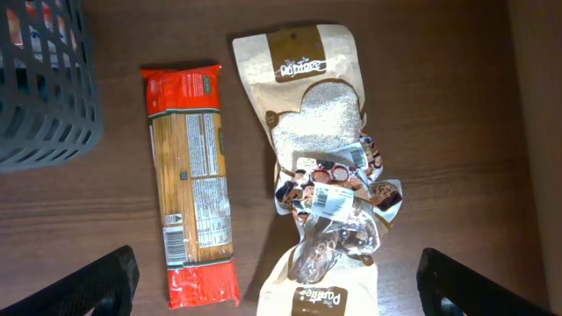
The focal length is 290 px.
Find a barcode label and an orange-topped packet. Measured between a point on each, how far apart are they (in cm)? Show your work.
Barcode label: at (174, 244), depth ≈ 33.0 cm
Orange-topped packet: at (182, 91), depth ≈ 34.0 cm
Difference across the image ≈ 18.0 cm
Depth difference = 34.0 - 33.0 = 1.0 cm
Distance = sqrt(difference across the image^2 + depth difference^2) = sqrt(18.0^2 + 1.0^2) = 18.0 cm
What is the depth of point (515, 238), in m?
0.42
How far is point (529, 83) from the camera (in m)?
0.42
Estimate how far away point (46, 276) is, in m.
0.34
